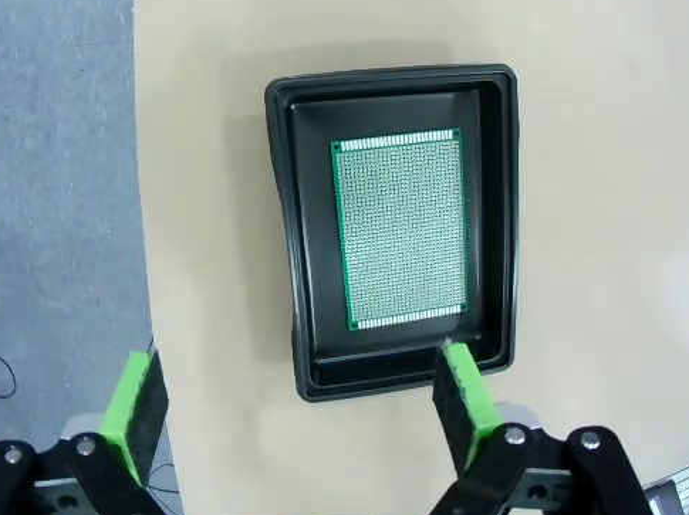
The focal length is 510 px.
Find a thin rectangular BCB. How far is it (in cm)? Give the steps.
Position in the image: (399, 226)
Opposite edges: (339, 236), (465, 223)
Apparent size = √((465 − 339)² + (236 − 223)²) = 127 px
Actual size ≈ 8.0 cm
Depth = focal length × actual size ÷ apparent size = 510 × 8.0 ÷ 127 = 32.1 cm
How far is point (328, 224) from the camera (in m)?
0.301
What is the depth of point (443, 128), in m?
0.294
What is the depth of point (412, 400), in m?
0.333
